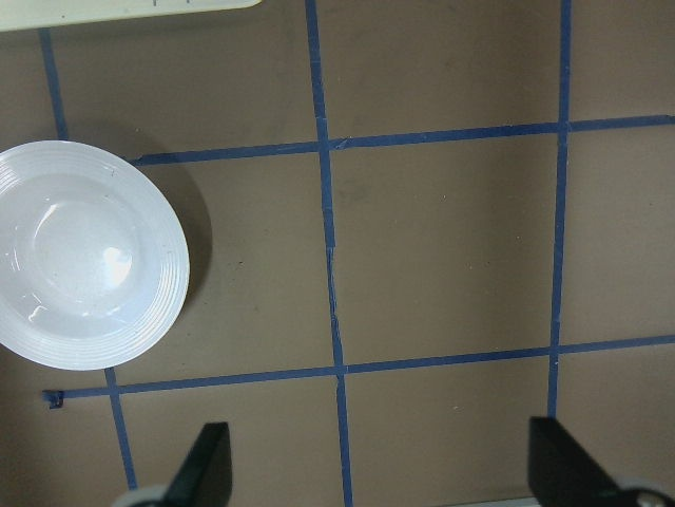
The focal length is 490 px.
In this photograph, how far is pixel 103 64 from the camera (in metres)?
0.452

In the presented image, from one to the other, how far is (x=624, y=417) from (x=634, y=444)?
39 millimetres

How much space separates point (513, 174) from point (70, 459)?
569 mm

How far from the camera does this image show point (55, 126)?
0.463 m

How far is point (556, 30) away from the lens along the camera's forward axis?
1.514 feet

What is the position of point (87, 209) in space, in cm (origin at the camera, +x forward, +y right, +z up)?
(47.0, -24.2, 4.2)

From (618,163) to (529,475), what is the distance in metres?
0.442

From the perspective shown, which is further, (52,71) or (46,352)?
(46,352)

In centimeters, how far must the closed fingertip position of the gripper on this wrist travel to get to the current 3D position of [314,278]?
35.2

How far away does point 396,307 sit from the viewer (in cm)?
52.0

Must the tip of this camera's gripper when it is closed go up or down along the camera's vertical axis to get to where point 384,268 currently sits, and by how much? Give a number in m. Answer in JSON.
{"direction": "up", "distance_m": 0.042}

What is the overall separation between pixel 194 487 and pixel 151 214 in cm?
38.1

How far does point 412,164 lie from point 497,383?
0.860ft

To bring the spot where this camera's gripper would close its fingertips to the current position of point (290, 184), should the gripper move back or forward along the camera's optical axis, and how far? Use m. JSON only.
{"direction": "forward", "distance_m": 0.325}

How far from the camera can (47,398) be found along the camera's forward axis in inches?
20.66

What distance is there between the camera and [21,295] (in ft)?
1.570

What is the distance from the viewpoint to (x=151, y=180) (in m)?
0.478

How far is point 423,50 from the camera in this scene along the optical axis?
461mm

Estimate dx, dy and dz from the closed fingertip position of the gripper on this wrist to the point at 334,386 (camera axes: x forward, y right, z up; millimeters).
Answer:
(378, -17, -88)

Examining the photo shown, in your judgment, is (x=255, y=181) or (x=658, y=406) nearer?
(x=255, y=181)

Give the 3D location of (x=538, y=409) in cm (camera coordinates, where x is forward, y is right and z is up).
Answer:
(55.6, 22.5, -17.6)

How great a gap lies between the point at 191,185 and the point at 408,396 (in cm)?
32.3

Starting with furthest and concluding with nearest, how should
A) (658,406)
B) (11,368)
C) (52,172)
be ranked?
1. (658,406)
2. (11,368)
3. (52,172)

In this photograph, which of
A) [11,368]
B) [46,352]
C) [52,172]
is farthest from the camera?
[11,368]

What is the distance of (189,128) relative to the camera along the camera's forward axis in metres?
0.468

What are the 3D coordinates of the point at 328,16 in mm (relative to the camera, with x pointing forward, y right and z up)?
(451, -10, 218)

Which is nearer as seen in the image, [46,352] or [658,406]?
[46,352]
